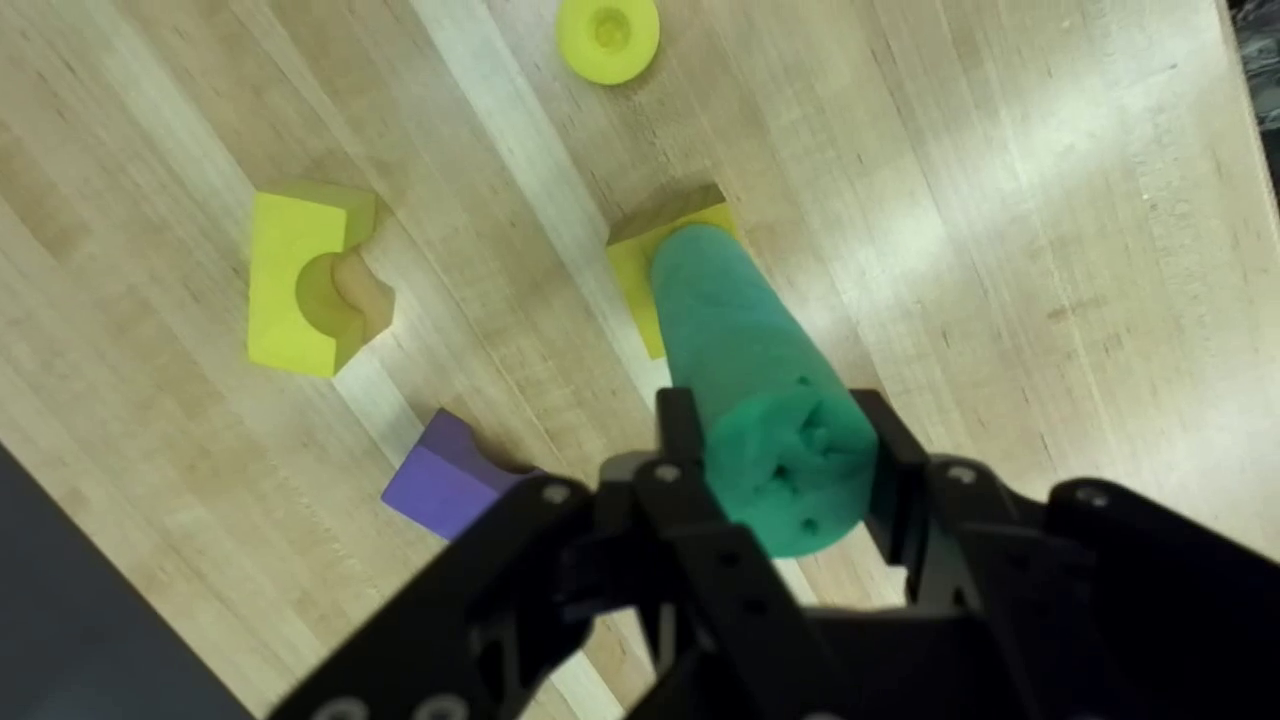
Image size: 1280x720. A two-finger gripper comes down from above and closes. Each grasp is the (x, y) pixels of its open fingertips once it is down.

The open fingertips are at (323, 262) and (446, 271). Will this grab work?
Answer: No

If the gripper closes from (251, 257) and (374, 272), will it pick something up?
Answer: Yes

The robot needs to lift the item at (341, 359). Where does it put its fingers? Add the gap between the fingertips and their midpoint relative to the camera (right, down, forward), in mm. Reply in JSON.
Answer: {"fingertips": [[244, 283], [412, 242]], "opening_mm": 82, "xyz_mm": [-141, -44, 329]}

